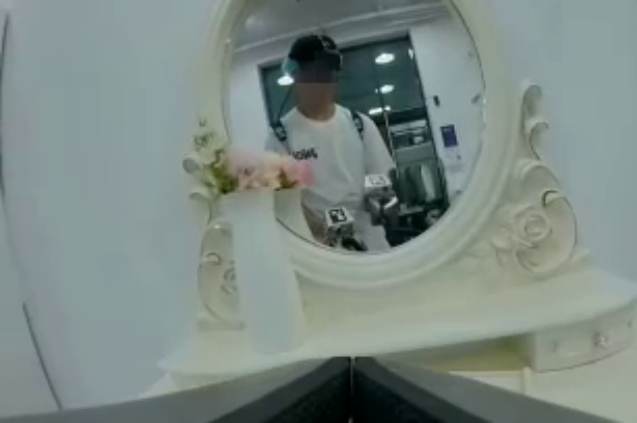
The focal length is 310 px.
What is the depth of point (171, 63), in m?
0.498
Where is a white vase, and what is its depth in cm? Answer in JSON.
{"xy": [264, 272], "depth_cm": 42.5}
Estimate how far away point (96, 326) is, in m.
0.555
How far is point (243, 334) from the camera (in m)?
0.491
